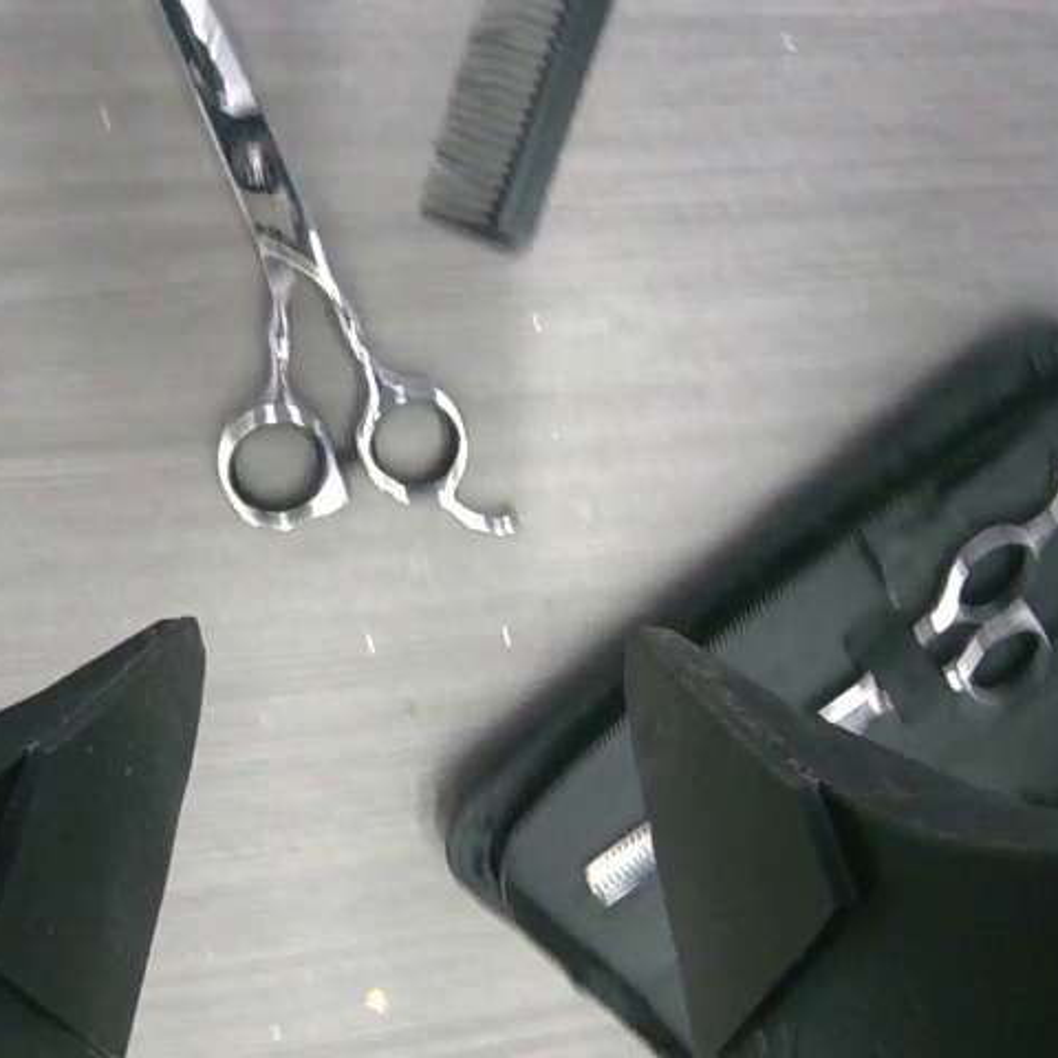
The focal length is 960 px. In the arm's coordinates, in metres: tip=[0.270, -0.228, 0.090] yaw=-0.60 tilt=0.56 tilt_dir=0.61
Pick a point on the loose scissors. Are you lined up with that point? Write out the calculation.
Loose scissors: at (265, 199)
Where the gripper would land: (339, 502)
Offset right in the image: about -0.014 m
Offset up in the image: about 0.066 m
Image right, in the arm's axes = (cos(yaw), sin(yaw)) = (cos(-0.60), sin(-0.60)) = (0.825, -0.565)
Image up, in the arm's axes = (-sin(yaw), cos(yaw)) = (0.565, 0.825)
Move = offset right * image right + offset up * image up = -0.014 * (0.825, -0.565) + 0.066 * (0.565, 0.825) = (0.026, 0.062) m
New position = tip + move = (0.270, -0.228) + (0.026, 0.062) = (0.296, -0.166) m
Distance to move = sqrt(0.026^2 + 0.062^2) = 0.067 m
Lined up (within 0.02 m)? 0.067 >= 0.02, so no
